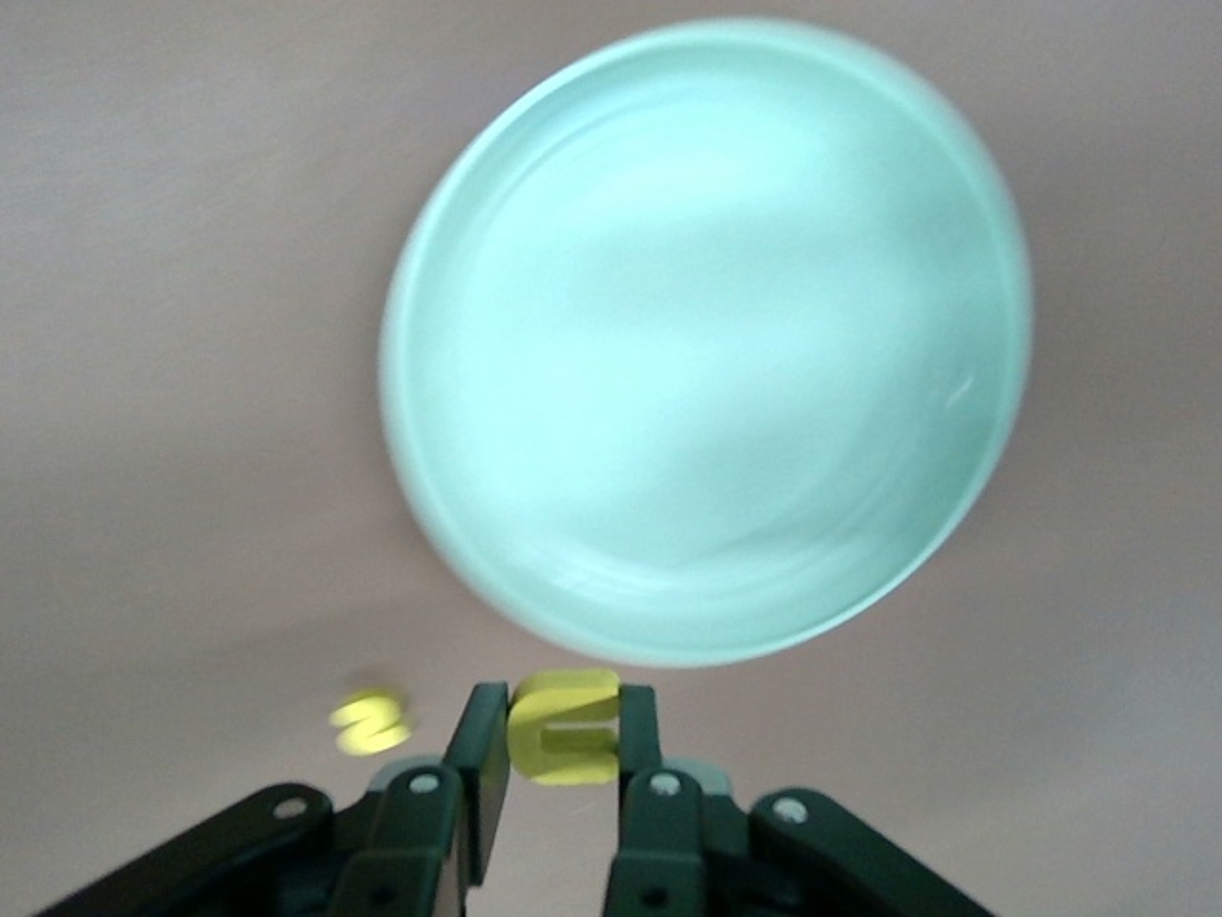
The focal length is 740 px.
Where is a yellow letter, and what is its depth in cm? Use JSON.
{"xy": [554, 753], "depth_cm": 15.3}
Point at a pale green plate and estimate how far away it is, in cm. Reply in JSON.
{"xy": [707, 333], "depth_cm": 24.4}
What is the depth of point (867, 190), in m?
0.230
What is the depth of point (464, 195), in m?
0.203
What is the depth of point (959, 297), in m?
0.239
